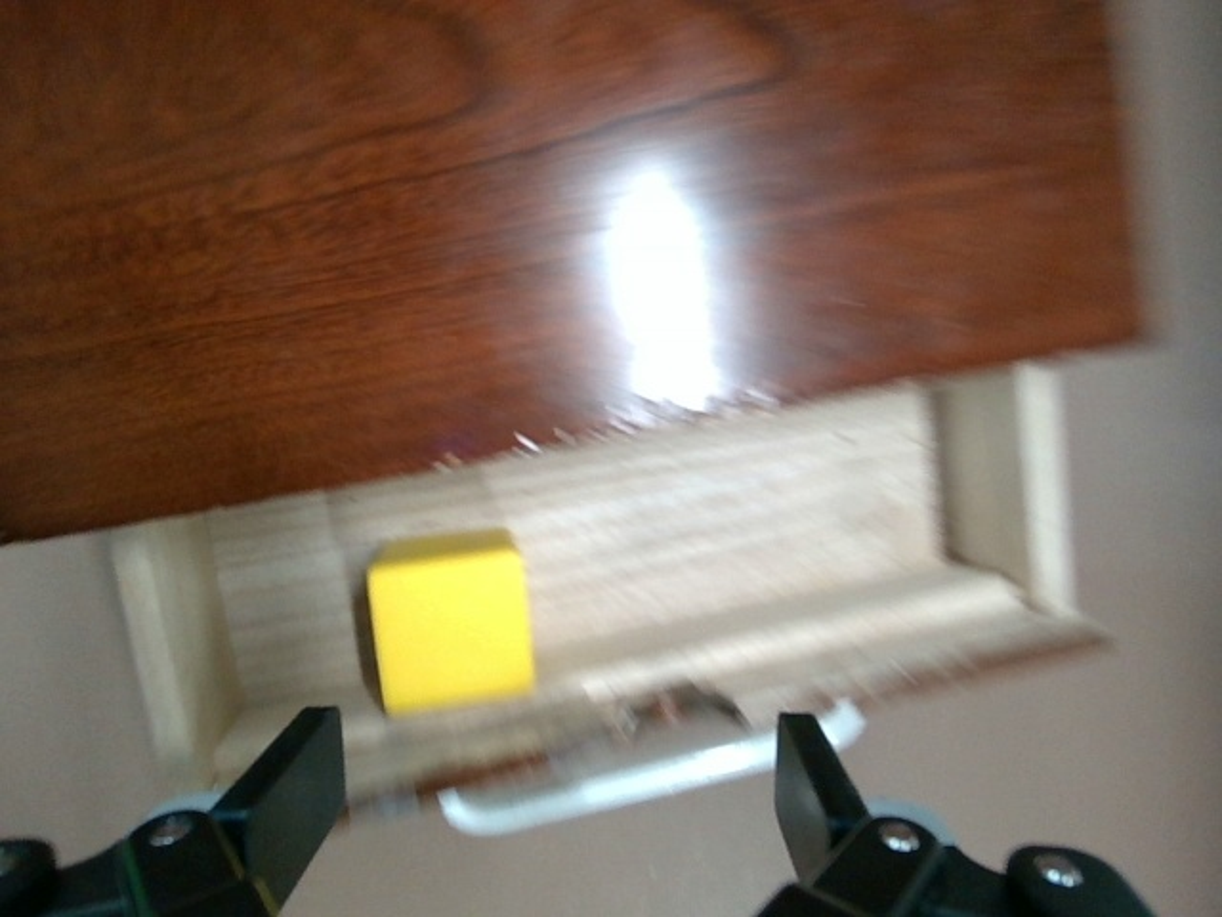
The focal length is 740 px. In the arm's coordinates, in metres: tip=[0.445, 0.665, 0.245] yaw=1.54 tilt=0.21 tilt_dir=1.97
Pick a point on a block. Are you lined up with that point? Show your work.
Block: pixel (449, 621)
Where the gripper would land: (532, 629)
Error right in the image: about -0.028 m
Error up in the image: about 0.004 m
Image right, in the arm's axes = (cos(yaw), sin(yaw)) = (cos(1.54), sin(1.54)) = (0.031, 1.000)
Image up, in the arm's axes = (-sin(yaw), cos(yaw)) = (-1.000, 0.031)
Move = error right * image right + error up * image up = -0.028 * (0.031, 1.000) + 0.004 * (-1.000, 0.031) = (-0.005, -0.028) m
Target = tip + move = (0.445, 0.665) + (-0.005, -0.028) = (0.440, 0.637) m
Length of the move = sqrt((-0.005)^2 + (-0.028)^2) = 0.028 m
Lined up (within 0.02 m)? 0.028 >= 0.02, so no
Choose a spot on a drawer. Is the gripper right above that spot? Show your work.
Drawer: pixel (764, 518)
Where the gripper would land: (532, 629)
Error right in the image: about 0.100 m
Error up in the image: about 0.030 m
Image right, in the arm's axes = (cos(yaw), sin(yaw)) = (cos(1.54), sin(1.54)) = (0.031, 1.000)
Image up, in the arm's axes = (-sin(yaw), cos(yaw)) = (-1.000, 0.031)
Move = error right * image right + error up * image up = 0.100 * (0.031, 1.000) + 0.030 * (-1.000, 0.031) = (-0.027, 0.101) m
Target = tip + move = (0.445, 0.665) + (-0.027, 0.101) = (0.418, 0.766) m
Length of the move = sqrt((-0.027)^2 + 0.101^2) = 0.105 m
Lined up (within 0.02 m)? 0.105 >= 0.02, so no
